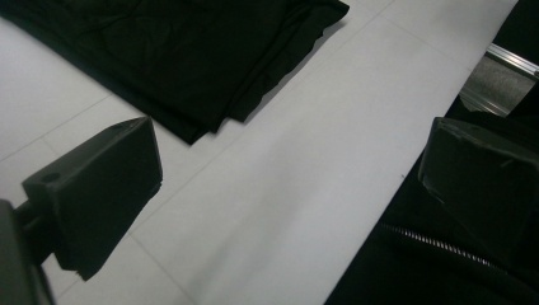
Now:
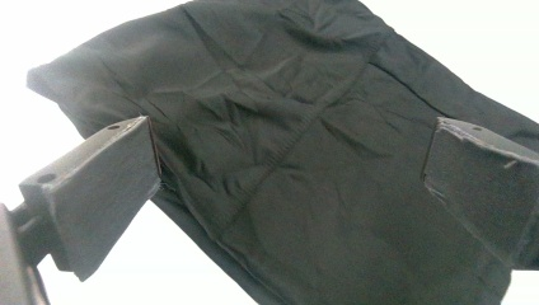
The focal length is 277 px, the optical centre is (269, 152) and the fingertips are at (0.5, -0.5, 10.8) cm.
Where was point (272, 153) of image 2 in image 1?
[126, 6]
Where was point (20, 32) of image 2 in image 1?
out of view
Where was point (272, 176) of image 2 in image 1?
[127, 21]
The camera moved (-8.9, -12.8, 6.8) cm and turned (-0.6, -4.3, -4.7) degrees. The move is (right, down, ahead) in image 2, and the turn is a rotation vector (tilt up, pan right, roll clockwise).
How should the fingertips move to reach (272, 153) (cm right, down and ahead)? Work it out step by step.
Match in image 1: (126, 6)
Lens distortion: small
With the camera's turn undone = (126, 6) rotated by (0.6, 4.3, 4.7) degrees = (163, -3)
Disparity in y = -3 - 153 = -156 px
Pixels from centre = -3 - 152 = -155 px
Depth = (focal length * move down - pixels from centre * move ahead) / disparity = (277 * (-12.8) - (-155) * 6.8) / (-156) = (-3545.6 - (-1054)) / (-156) = -2491.6 / (-156) = 16.0 cm
Right of the camera = (x - centre x) * depth / focal length = (272 - 269) * 16.0 / 277 = 0.2 cm
Down from the camera = (y - centre y) * depth / focal length = (153 - 152) * 16.0 / 277 = 0.1 cm
Offset = (right, down, depth) - fingertips = (0.2, 0.1, 16.0) - (0.5, -0.5, 10.8) = (-0.3, 0.6, 5.2) cm
Between the fingers? no
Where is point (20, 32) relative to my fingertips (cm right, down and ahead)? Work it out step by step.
Match in image 1: out of view, so can't triangulate
Depth: about 20.1 cm
Right of the camera: about -18.2 cm
Down from the camera: about -8.8 cm
Offset = (right, down, depth) - fingertips = (-18.2, -8.8, 20.1) - (0.5, -0.5, 10.8) = (-18.7, -8.3, 9.3) cm
Between the fingers? no
